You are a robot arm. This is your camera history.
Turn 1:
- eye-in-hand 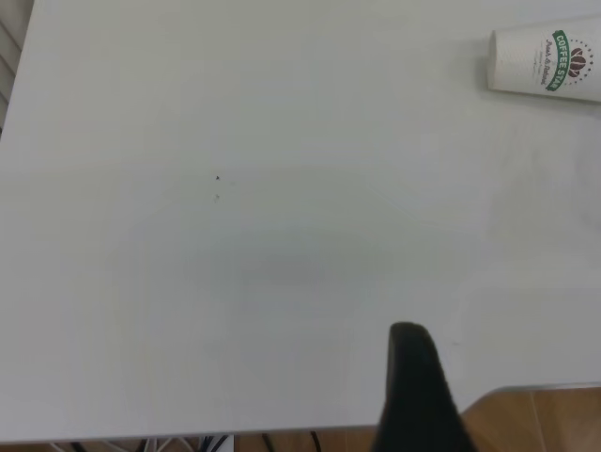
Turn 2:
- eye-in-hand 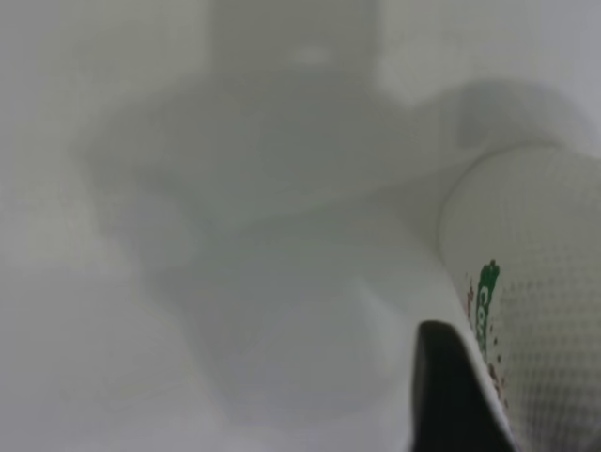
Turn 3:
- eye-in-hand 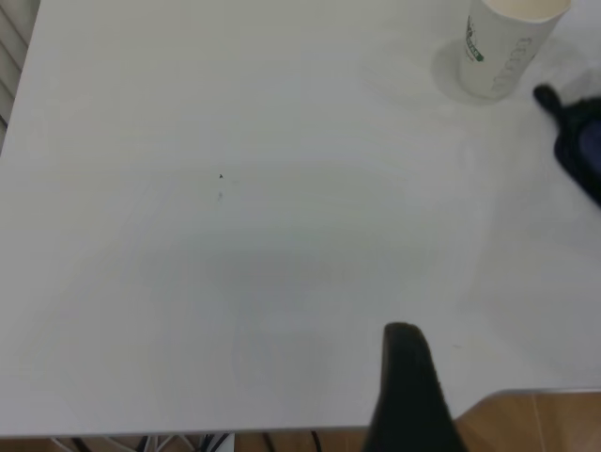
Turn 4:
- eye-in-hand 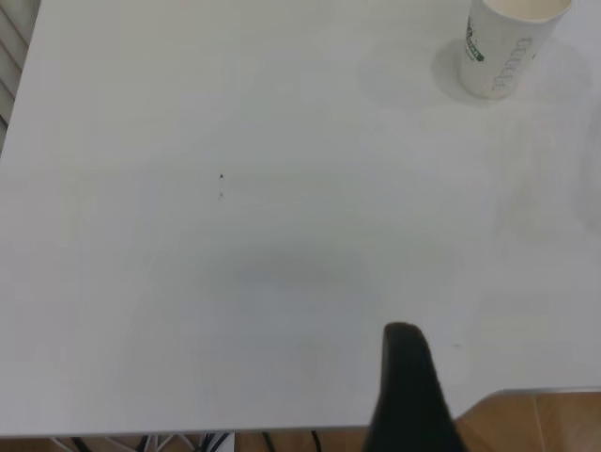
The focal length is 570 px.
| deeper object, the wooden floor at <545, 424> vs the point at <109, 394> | wooden floor at <545, 424> |
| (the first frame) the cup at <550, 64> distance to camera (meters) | 0.538 |
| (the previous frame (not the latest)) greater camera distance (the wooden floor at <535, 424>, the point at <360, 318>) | wooden floor at <535, 424> |
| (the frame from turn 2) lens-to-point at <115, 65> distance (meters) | 0.182 |
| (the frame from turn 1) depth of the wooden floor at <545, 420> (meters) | 1.221 |
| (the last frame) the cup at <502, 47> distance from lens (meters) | 0.505 |
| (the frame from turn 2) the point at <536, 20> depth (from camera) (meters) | 0.188 |
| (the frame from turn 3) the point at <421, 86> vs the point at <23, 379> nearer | point at <23, 379> |
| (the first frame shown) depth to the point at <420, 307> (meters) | 0.495 |
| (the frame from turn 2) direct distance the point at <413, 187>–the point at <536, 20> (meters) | 0.066 |
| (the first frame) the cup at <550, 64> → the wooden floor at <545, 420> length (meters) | 0.919 |
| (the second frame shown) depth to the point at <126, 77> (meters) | 0.184 |
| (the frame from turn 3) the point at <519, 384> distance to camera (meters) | 0.465 |
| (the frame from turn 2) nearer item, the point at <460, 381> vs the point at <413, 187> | point at <460, 381> |
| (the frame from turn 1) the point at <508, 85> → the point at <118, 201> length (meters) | 0.392 |
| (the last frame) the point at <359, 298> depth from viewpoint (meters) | 0.499 |
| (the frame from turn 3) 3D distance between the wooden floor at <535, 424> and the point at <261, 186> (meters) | 0.947 |
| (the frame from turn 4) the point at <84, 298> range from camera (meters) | 0.501 |
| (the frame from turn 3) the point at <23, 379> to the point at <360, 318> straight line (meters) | 0.280 |
